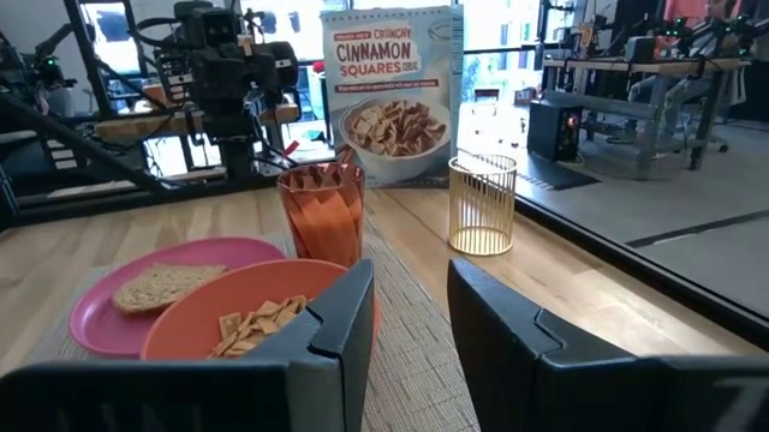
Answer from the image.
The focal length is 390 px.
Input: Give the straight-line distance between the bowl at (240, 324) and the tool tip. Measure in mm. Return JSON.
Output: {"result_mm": 235}
